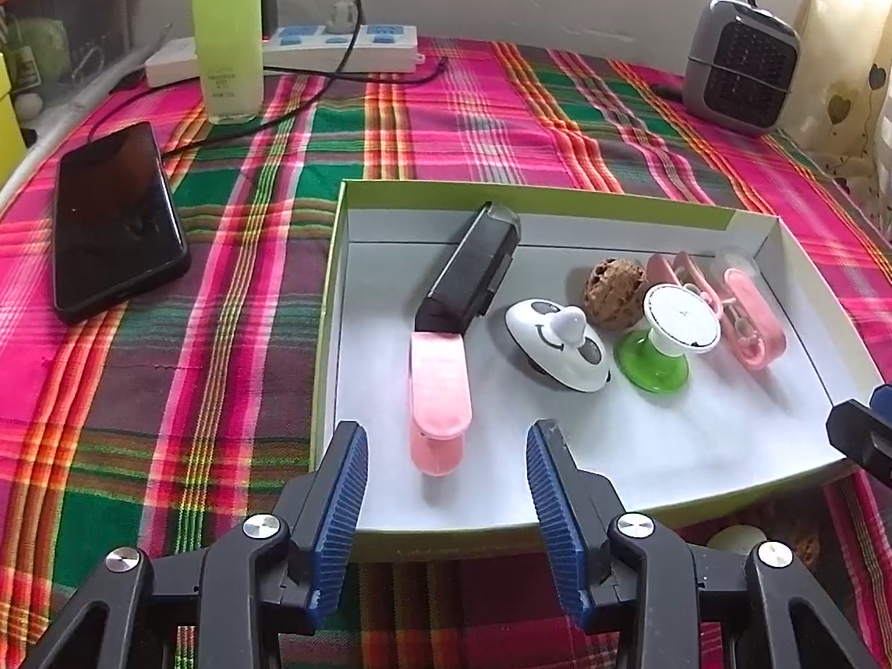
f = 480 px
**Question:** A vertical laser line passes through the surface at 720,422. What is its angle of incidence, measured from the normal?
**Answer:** 0 deg

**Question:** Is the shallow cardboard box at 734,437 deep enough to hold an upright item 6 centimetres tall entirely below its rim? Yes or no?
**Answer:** no

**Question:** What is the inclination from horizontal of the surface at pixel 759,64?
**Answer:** 86 deg

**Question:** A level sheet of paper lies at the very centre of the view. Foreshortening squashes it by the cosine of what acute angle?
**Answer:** 39 deg

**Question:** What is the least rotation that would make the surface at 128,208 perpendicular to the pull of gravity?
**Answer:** 3 deg

